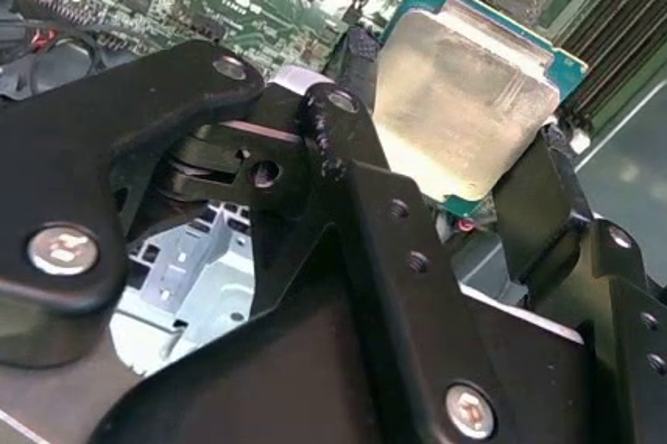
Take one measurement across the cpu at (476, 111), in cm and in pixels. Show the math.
Real size: about 4.2 cm
Edges: (379, 55), (530, 142)
Apparent size = sqrt((530 - 379)^2 + (142 - 55)^2) = 174 px
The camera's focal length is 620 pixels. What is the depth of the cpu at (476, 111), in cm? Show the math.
Depth = focal length * real size / apparent size = 620 * 4.2 / 174 = 15.0 cm
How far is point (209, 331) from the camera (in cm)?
28.4
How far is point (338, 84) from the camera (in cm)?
12.6
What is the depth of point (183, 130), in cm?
9.0
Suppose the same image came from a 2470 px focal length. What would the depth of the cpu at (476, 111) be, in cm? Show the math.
Depth = focal length * real size / apparent size = 2470 * 4.2 / 174 = 59.6 cm
